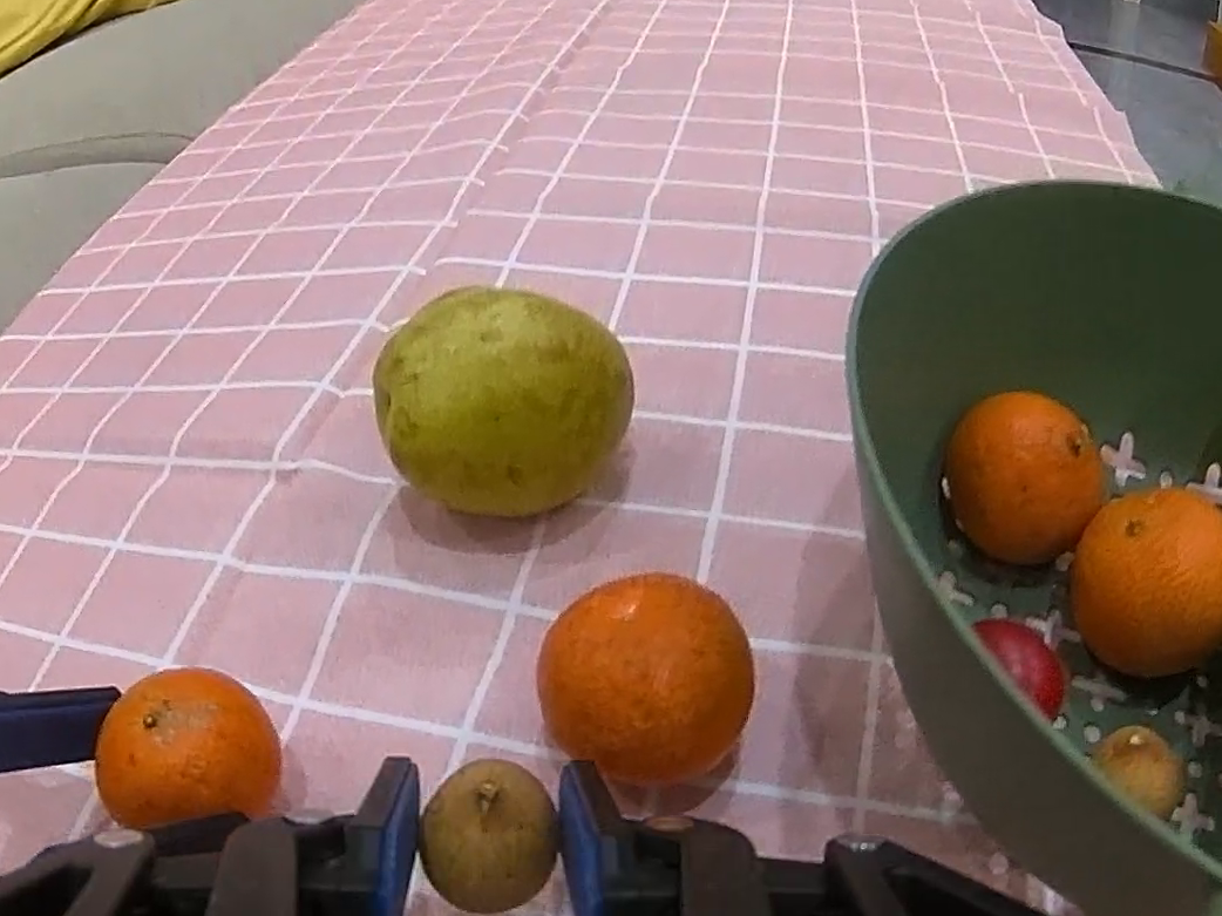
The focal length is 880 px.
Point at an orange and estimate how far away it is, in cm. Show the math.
Position in the image: (644, 670)
Opposite edges: (537, 677), (754, 677)
Size in the image = 754 - 537 = 217 px
Actual size ~ 4.4 cm
Depth = focal length * actual size / size in the image = 880 * 4.4 / 217 = 17.8 cm
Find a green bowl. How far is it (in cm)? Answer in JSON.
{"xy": [1133, 304], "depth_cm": 18.8}
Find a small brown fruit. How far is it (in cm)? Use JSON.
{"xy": [488, 828], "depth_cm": 12.4}
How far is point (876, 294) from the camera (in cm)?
16.3
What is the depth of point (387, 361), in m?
0.220
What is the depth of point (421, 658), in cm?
22.3
